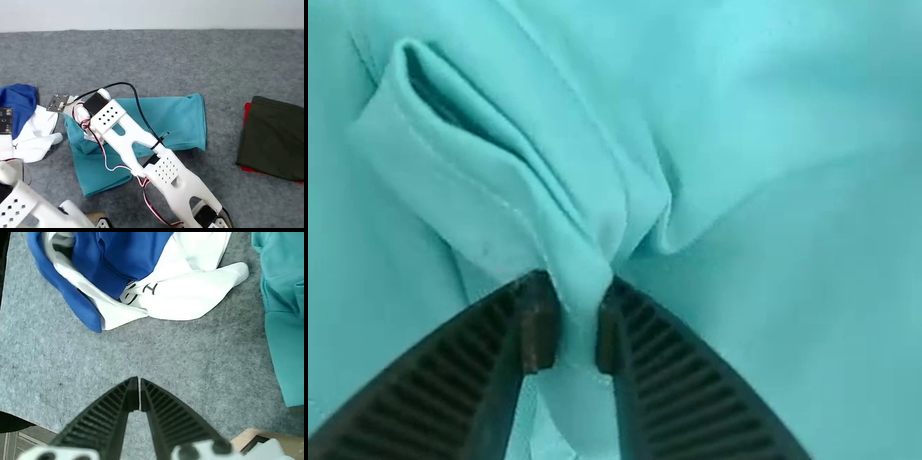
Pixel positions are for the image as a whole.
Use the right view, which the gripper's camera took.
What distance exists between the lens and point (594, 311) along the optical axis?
13.2 centimetres

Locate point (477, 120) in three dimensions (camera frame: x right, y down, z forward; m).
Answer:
(-0.028, -0.022, 0.126)

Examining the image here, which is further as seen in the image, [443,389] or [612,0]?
[612,0]

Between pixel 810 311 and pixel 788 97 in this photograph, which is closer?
pixel 788 97

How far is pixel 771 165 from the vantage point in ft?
0.47

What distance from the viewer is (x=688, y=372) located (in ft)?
0.34

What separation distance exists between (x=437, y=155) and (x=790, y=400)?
108mm

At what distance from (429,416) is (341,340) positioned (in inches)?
3.02

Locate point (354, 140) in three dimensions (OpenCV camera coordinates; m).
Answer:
(-0.056, -0.019, 0.135)

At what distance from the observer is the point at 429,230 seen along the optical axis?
0.14 m

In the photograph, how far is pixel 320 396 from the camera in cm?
17.0

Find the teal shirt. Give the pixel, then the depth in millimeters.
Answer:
(771, 63), 136 millimeters

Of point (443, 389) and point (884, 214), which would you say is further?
point (884, 214)

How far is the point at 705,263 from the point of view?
0.15 metres

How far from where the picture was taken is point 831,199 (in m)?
0.15

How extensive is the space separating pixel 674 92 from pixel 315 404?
126 millimetres

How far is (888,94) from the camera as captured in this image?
0.463ft

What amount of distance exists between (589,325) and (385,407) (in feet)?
0.17
